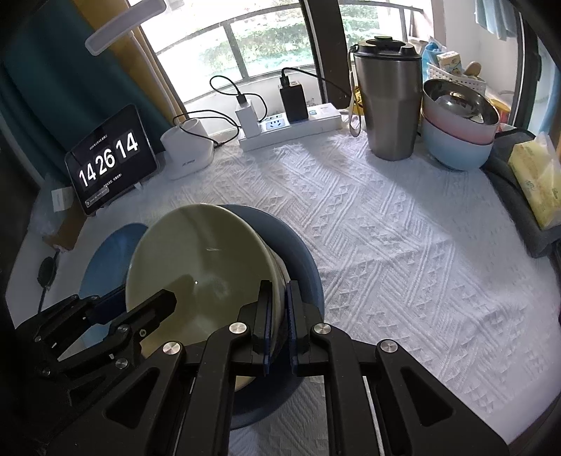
Let me know the depth of the white power strip. (Use missing if it's out of view.) 0.341 m
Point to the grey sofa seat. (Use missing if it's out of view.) missing
